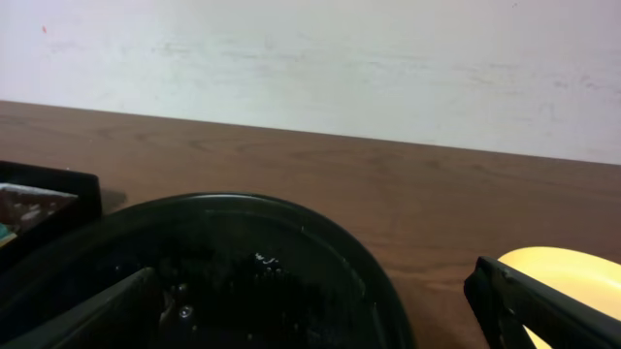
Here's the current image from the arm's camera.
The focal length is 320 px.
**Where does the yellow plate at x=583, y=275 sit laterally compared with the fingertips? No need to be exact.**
Approximately 27 cm to the right.

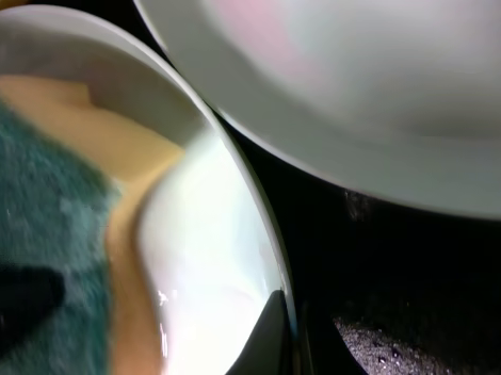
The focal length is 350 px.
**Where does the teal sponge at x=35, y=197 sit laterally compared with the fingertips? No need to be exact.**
Approximately 8 cm to the left.

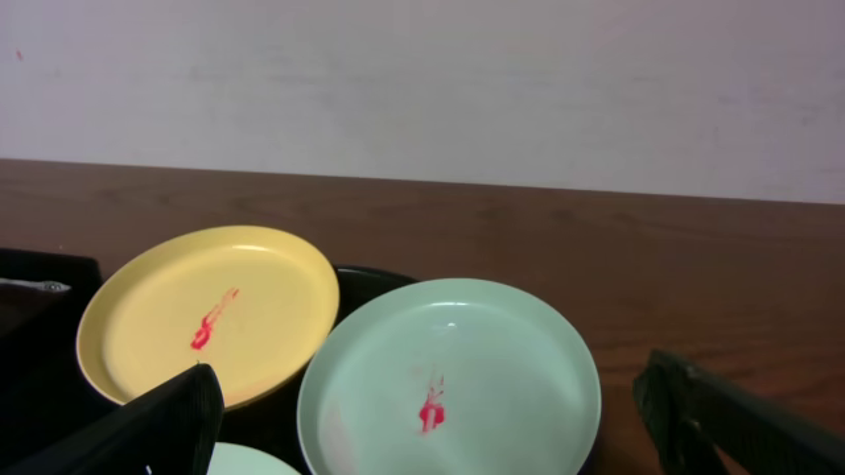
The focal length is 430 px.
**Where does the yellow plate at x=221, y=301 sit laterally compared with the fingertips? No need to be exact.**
Approximately 16 cm to the left.

